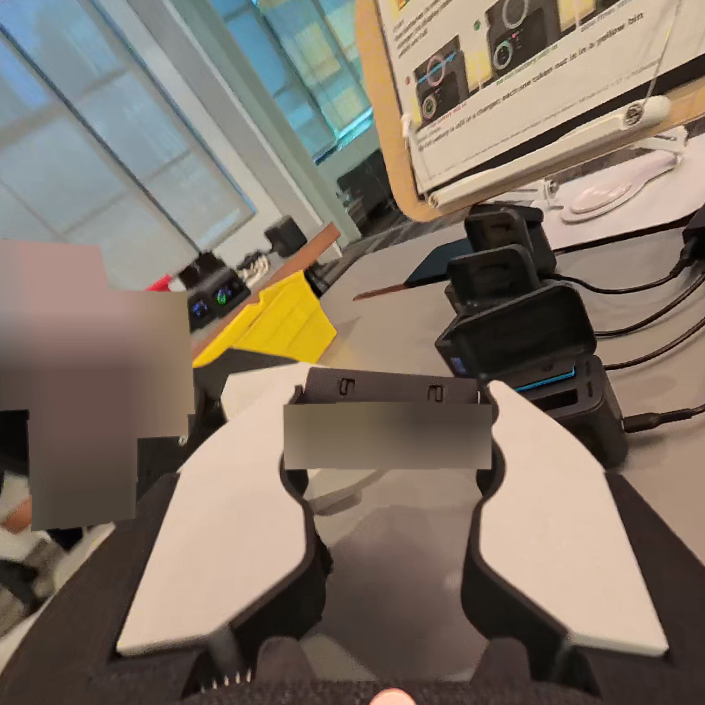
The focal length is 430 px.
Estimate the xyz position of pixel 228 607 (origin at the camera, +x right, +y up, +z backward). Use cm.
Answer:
(-1.8, -3.9, -6.2)

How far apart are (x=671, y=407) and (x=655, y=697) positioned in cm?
23.1

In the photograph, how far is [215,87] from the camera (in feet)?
13.613

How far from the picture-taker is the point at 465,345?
0.874 ft

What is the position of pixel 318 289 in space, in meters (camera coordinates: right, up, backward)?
(-0.068, 0.134, -1.066)

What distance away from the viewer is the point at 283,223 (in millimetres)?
882

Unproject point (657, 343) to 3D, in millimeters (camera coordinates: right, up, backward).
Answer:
(203, 4, -269)

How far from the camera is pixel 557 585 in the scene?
0.198 ft

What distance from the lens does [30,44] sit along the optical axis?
12.275ft

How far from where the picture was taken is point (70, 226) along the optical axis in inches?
148.83

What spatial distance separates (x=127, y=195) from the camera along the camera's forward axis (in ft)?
13.211

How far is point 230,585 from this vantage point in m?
0.066

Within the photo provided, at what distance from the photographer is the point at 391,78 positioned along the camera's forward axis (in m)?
0.487
